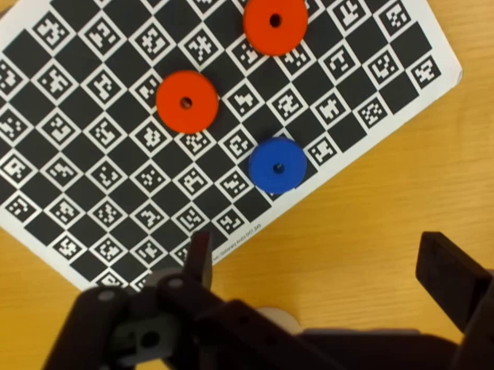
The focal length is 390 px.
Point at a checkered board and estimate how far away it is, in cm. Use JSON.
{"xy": [37, 130], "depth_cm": 23.9}
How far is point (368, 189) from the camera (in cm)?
27.7
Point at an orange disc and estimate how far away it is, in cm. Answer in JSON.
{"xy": [187, 98], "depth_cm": 23.6}
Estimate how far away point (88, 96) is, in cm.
23.4
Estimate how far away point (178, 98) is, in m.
0.23
